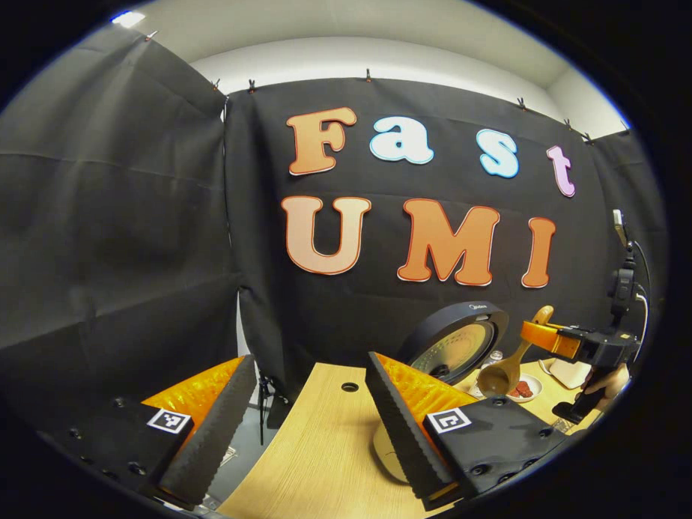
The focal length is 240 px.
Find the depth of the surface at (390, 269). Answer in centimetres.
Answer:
approx. 82.0 cm
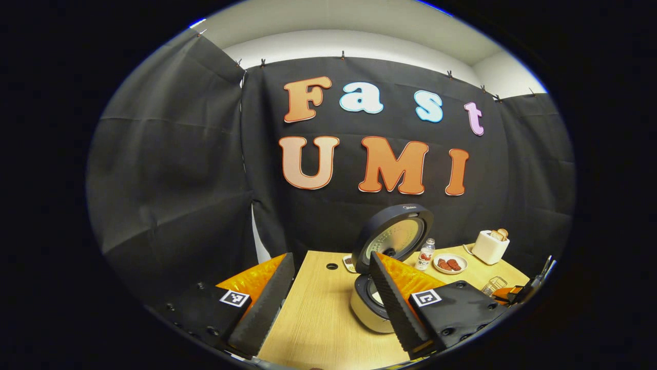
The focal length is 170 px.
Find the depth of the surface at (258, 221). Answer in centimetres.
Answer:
approx. 94.3 cm
